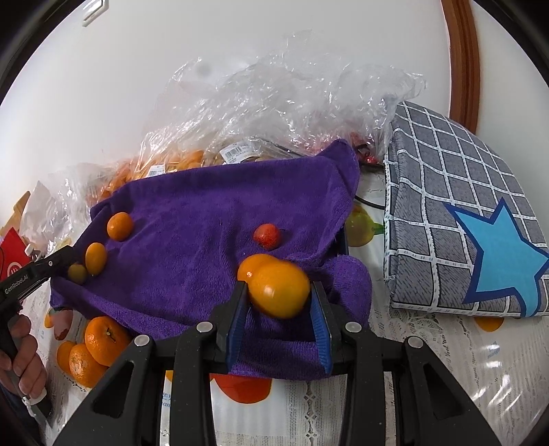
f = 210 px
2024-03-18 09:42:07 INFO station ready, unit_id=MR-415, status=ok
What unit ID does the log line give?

MR-415

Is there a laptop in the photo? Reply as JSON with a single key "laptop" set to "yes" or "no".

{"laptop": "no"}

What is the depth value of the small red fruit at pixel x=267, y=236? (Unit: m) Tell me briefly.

Estimated at 0.173 metres.

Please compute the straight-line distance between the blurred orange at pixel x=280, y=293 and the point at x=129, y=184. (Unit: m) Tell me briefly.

The distance is about 0.330 metres.

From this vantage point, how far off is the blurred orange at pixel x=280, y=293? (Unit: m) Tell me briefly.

Close to 0.100 metres.

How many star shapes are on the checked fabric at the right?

One star

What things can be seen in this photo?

There are oranges and other fruit, a purple fabric container, clear plastic bags, a grey checked fabric item and black gripper jaws.

